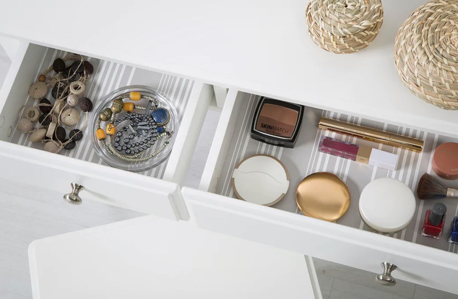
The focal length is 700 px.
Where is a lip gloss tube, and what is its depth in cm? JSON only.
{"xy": [358, 153], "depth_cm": 86.5}
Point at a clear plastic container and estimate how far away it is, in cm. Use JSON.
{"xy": [146, 152], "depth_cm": 91.7}
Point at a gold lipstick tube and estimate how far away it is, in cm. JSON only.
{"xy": [371, 134], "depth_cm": 86.9}
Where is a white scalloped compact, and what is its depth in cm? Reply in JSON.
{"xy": [260, 180], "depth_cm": 87.1}
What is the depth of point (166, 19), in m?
0.717
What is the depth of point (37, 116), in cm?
92.1
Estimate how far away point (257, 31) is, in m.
0.707
